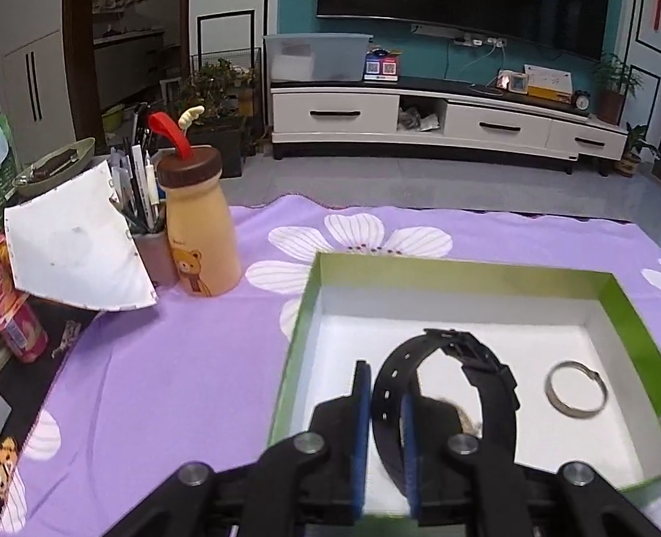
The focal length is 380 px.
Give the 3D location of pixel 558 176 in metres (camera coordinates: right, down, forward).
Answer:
(1.258, -0.527, 1.773)

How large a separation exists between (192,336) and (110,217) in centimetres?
16.2

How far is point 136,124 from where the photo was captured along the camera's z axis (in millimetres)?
393

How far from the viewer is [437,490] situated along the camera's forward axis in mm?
62

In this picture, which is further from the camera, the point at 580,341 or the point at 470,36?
the point at 470,36

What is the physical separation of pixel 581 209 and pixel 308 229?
1.62m

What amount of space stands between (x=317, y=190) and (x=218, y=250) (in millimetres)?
1250

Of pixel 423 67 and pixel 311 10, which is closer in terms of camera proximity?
pixel 311 10

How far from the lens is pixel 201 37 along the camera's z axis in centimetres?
166.7

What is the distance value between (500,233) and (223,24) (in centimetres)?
189.6

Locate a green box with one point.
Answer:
[648, 347]

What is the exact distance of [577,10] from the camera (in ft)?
4.64

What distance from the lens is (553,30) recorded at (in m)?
1.52

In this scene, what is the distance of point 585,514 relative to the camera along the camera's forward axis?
0.04 meters

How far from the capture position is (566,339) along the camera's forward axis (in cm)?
30.6

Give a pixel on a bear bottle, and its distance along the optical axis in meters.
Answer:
(197,229), 0.332 meters

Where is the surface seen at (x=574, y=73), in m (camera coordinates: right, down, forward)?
(1.420, -1.205, 1.682)

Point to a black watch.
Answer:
(444, 376)

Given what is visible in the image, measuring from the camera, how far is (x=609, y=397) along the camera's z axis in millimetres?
246

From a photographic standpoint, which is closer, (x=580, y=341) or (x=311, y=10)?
(x=580, y=341)
